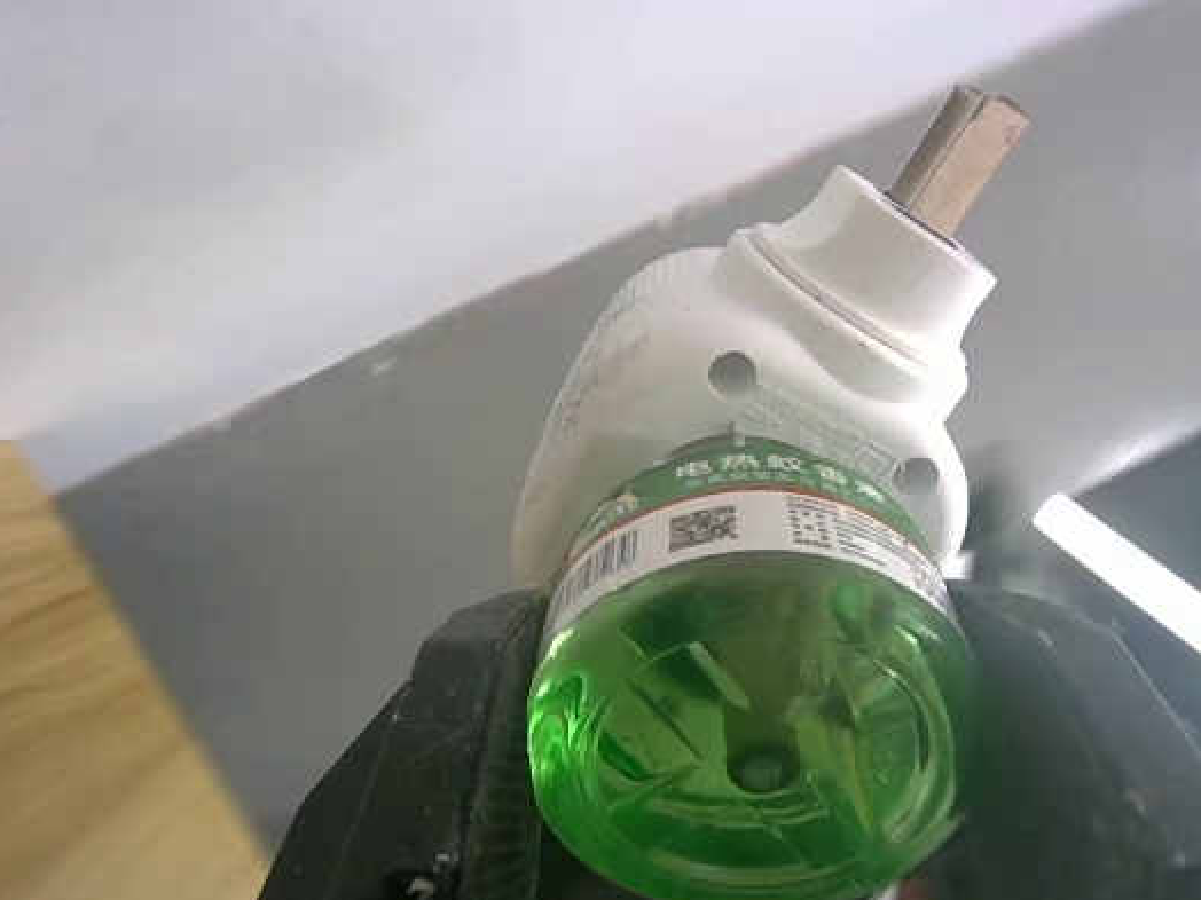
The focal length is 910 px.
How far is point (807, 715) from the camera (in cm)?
7.9
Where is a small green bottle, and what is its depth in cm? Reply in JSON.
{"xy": [750, 697], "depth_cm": 7.8}
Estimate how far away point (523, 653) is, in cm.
8.4
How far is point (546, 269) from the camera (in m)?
0.711
